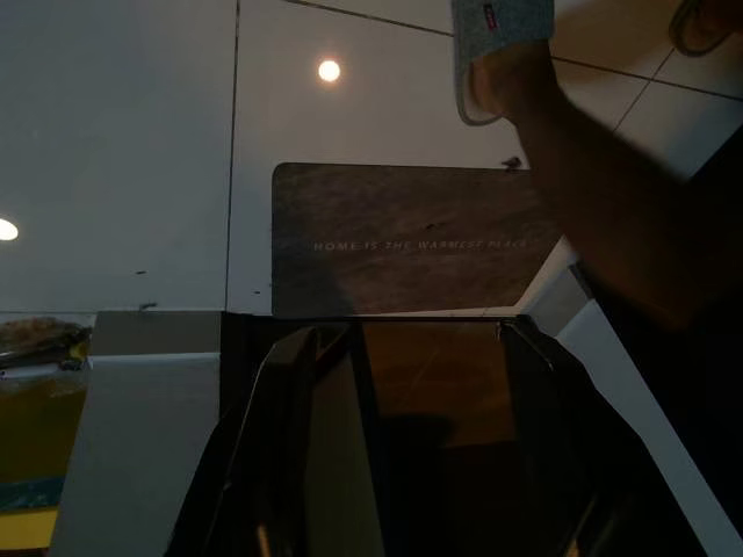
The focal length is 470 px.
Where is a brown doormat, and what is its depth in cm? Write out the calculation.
Position in the image: (373, 238)
Edge pixels: (273, 240), (557, 240)
Span in pixels = 557 - 273 = 284 px
Real span ≈ 51.4 cm
Depth = focal length · real span / span in pixels = 470 · 51.4 / 284 = 85.1 cm
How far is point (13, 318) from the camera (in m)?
0.813
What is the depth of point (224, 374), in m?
0.809
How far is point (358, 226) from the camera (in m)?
0.766
